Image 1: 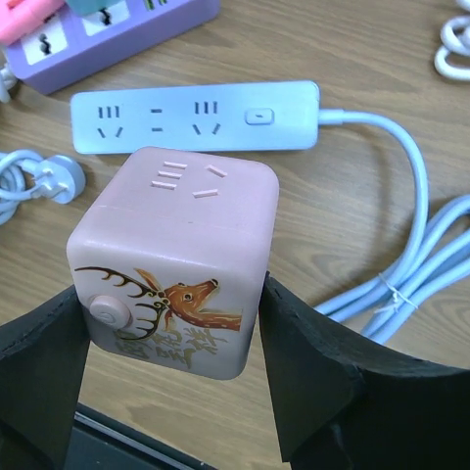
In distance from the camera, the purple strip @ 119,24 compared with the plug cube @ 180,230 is farther.
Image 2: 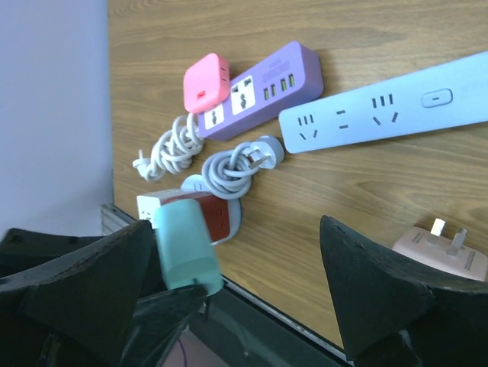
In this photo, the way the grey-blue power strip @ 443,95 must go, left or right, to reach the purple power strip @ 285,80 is left.
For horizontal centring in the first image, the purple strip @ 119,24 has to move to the right.
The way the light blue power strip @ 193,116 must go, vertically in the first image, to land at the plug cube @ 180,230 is down.
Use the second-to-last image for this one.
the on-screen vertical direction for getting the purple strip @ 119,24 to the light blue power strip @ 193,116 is down
